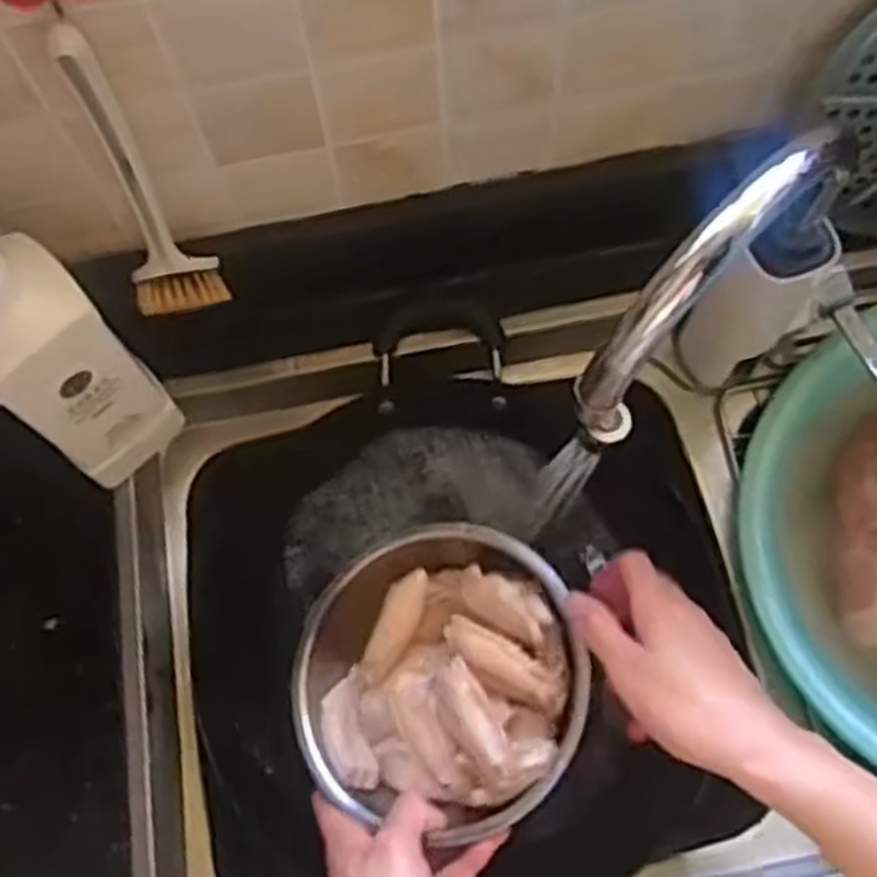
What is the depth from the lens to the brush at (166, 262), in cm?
57.4
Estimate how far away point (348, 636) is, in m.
0.549
